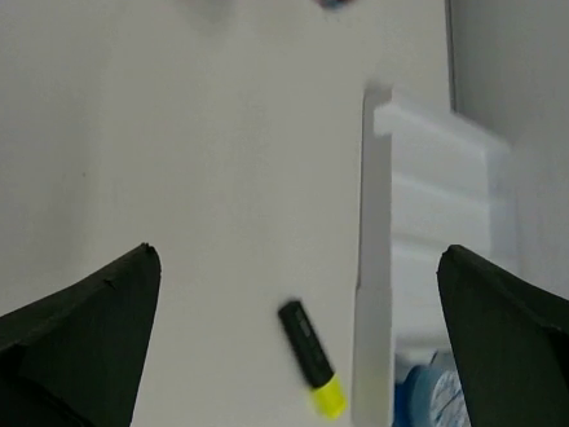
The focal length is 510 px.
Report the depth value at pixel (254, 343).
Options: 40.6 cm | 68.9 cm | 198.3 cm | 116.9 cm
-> 40.6 cm
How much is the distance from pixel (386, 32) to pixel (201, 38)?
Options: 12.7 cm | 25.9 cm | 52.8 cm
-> 25.9 cm
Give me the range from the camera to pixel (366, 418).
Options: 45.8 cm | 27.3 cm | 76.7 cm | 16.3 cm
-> 45.8 cm
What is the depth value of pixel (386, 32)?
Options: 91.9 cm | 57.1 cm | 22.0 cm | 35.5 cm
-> 57.1 cm
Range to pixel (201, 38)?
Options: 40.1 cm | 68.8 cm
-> 40.1 cm
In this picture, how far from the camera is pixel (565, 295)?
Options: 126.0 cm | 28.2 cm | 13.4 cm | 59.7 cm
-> 59.7 cm
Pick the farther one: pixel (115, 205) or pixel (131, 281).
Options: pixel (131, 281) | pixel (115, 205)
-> pixel (115, 205)
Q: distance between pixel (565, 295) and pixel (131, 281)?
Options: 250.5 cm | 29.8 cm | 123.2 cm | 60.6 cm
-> 60.6 cm
